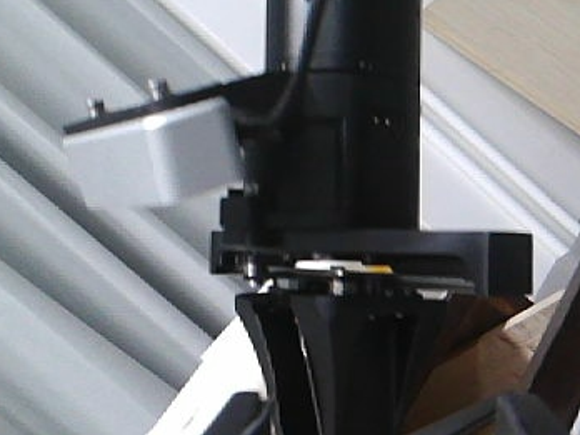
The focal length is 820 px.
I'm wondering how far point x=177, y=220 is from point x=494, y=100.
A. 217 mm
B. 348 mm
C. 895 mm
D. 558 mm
D.
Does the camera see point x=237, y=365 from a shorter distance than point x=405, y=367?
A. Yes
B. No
B.
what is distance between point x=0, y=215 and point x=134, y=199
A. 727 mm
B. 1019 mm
A.
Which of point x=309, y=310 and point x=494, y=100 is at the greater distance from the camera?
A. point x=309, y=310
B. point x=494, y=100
B.
